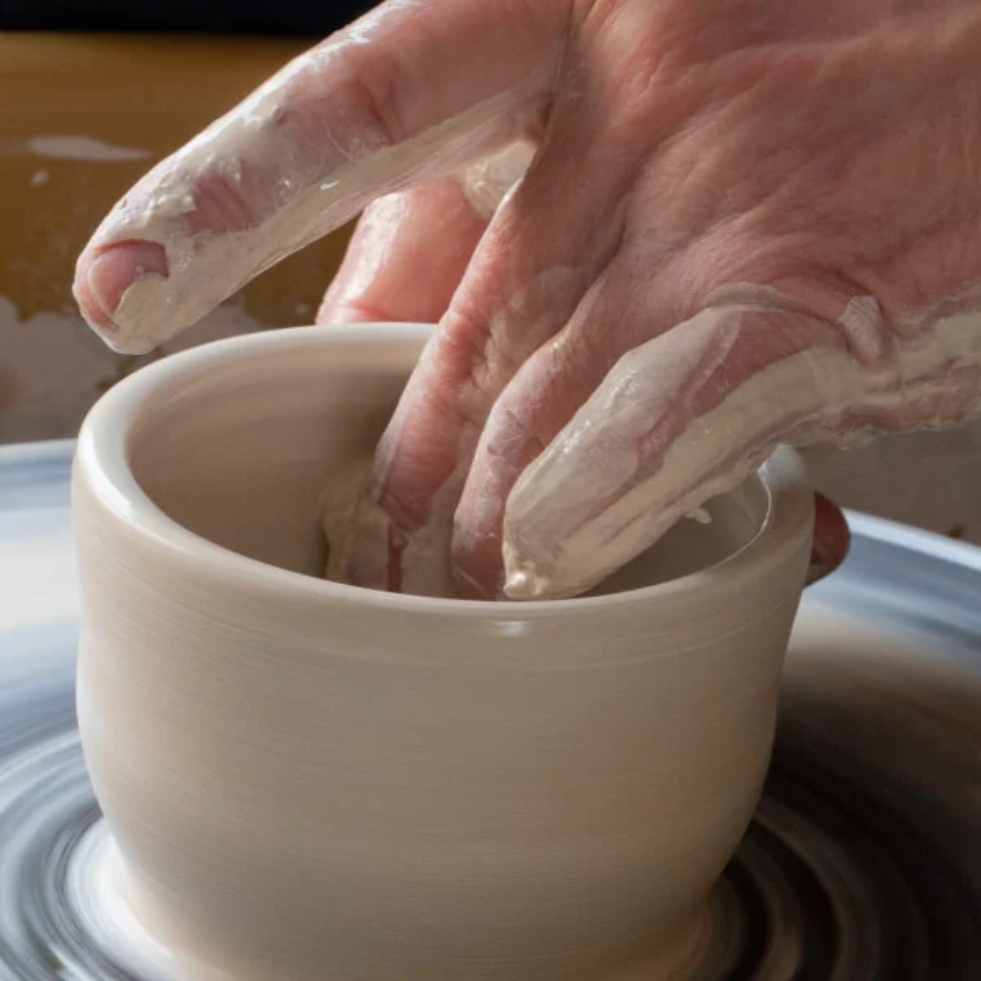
Compute the depth of the bowl rim in camera coordinates. (in cm) Roughly is fine. Spell it out.
thirty-three centimetres
How far away does the surface at (579, 625) sit from the point where this was shot, in cm? Roughly is fine. Spell it out.
thirty-three centimetres
The surface at (367, 352) — depth, in cm? Roughly is fine. Spell it out.
forty-two centimetres
Distance between the bowl rim at pixel (268, 577) and the surface at (636, 788) please
(in cm) Roughly is fine. Spell it out.
six centimetres
What's the camera's distance to the surface at (937, 285), in cm? Roughly is fine. Spell it out.
thirty-seven centimetres
What is the distance between the camera and the surface at (636, 788), in cm? Roughly is fine. Spell it out.
thirty-four centimetres
